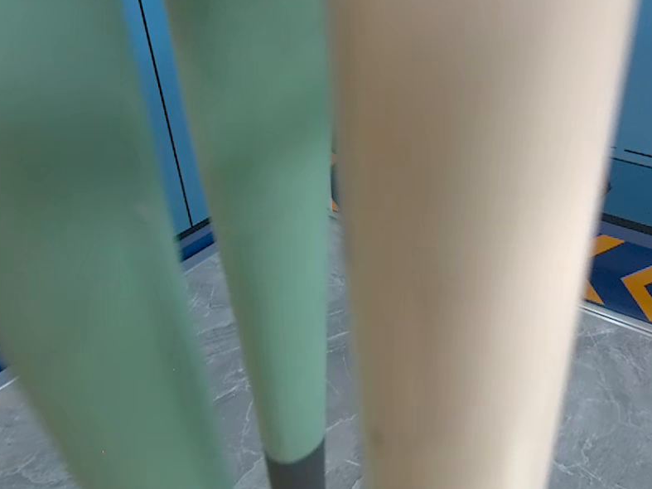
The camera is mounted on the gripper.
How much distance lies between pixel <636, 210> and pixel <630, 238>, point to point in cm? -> Approximately 3.5 cm.
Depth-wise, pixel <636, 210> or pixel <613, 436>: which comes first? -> Pixel <613, 436>, I think.
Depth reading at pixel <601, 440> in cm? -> It's roughly 43.9 cm from the lens.
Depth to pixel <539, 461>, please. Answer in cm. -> Approximately 5.1 cm.
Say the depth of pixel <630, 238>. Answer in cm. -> It's 59.1 cm away.
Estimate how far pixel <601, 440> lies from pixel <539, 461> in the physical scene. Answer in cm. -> They're about 46.5 cm apart.
